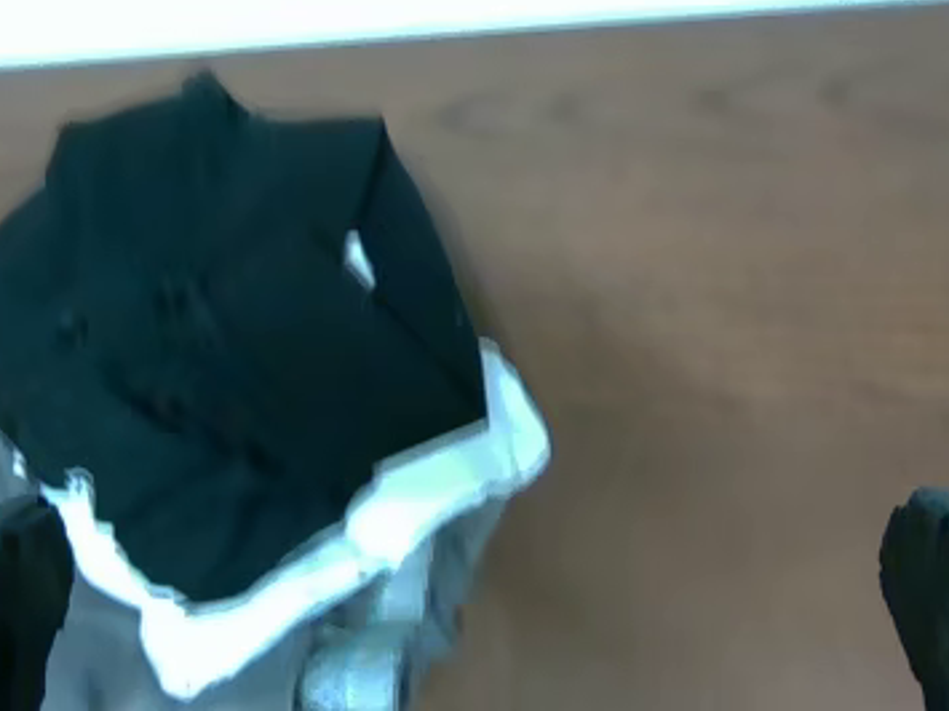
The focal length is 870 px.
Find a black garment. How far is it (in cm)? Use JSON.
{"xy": [196, 367], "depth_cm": 33.6}
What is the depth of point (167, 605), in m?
0.366
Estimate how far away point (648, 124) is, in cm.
64.2
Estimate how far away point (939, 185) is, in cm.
58.8
